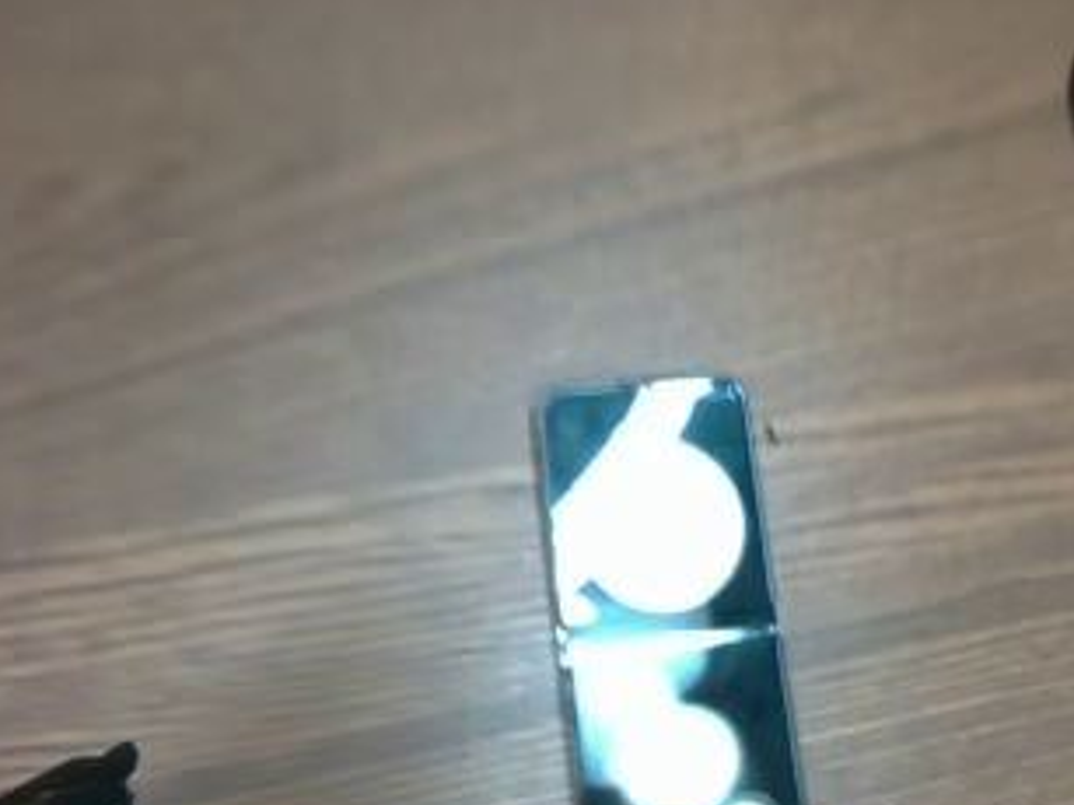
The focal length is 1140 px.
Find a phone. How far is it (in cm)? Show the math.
Position in the image: (659, 561)
Opposite edges: (560, 657), (778, 625)
Span in the image = √((778 - 560)² + (657 - 625)²) = 220 px
True span ≈ 7.1 cm
Distance from the camera = focal length · true span / span in the image = 1140 · 7.1 / 220 = 36.8 cm
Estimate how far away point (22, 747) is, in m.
0.320
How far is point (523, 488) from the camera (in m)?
0.369
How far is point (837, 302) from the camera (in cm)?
40.9
